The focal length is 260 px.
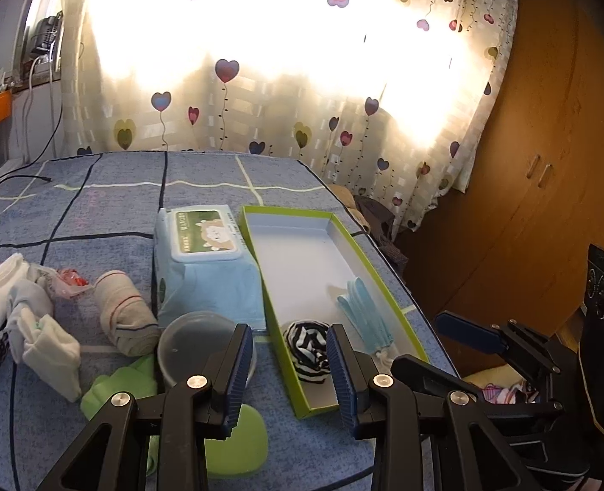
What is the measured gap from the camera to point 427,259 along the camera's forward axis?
1.013 meters

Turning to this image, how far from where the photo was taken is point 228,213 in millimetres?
285

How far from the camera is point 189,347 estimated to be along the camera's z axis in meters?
0.158

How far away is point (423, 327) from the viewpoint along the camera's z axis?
31.7cm

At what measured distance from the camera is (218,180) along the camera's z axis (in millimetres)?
464

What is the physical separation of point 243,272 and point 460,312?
38.68 inches

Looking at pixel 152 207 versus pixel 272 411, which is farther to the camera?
pixel 152 207

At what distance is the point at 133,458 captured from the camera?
0.041 metres

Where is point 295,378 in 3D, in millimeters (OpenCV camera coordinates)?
(-4, 106, 189)

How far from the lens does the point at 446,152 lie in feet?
2.594

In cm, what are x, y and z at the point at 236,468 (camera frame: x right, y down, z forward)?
(-3.5, 12.5, 10.3)

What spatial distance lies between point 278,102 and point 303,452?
0.700m

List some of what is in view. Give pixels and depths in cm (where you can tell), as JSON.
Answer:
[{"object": "wooden wardrobe", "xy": [543, 172]}, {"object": "rolled black-and-white striped sock", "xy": [308, 350], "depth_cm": 21.9}, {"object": "lid", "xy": [238, 439], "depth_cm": 11.8}, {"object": "clear round container", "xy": [200, 346]}, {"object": "green-rimmed white box", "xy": [374, 274], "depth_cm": 33.4}, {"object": "beige roll", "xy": [126, 312], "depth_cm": 16.9}]

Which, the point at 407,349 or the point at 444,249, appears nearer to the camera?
the point at 407,349

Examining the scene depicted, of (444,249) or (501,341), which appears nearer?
(501,341)

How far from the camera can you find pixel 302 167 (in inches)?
24.40

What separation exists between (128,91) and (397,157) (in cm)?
85.9

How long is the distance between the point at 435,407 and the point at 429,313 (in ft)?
3.636
